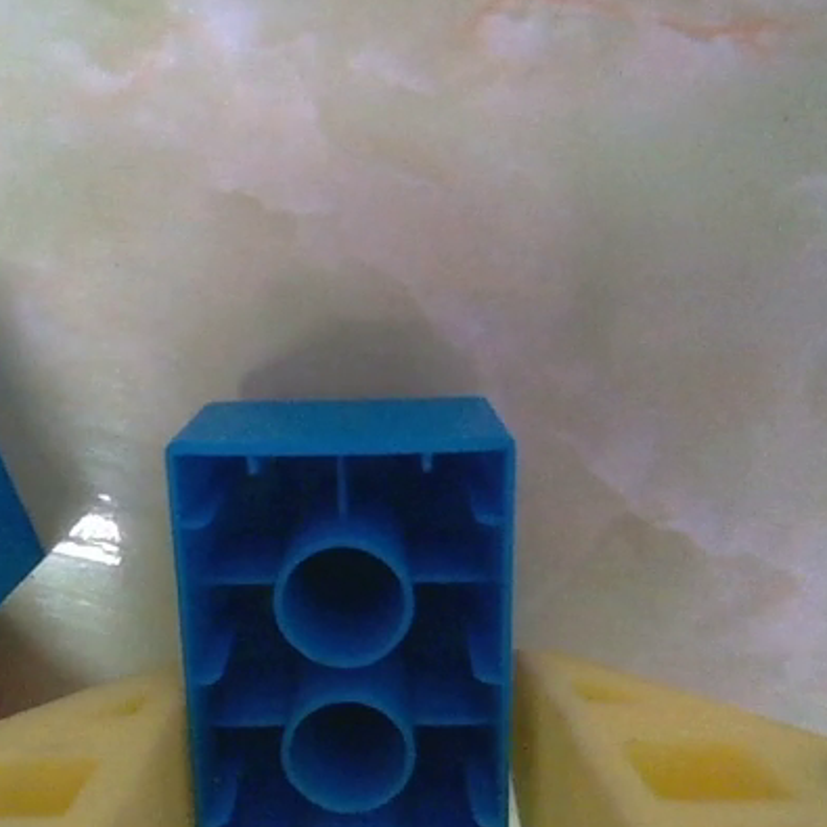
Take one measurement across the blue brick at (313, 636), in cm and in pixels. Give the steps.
Actual size ≈ 3.2 cm
Edge pixels: (183, 636), (509, 636)
Size in the image = 509 - 183 = 326 px
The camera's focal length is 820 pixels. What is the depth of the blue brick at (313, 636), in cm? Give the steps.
Depth = focal length × actual size / size in the image = 820 × 3.2 / 326 = 8.0 cm
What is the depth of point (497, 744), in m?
0.08
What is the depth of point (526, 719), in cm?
8.3
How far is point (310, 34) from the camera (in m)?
0.09
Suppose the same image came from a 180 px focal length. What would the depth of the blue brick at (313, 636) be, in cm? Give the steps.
Depth = focal length × actual size / size in the image = 180 × 3.2 / 326 = 1.8 cm
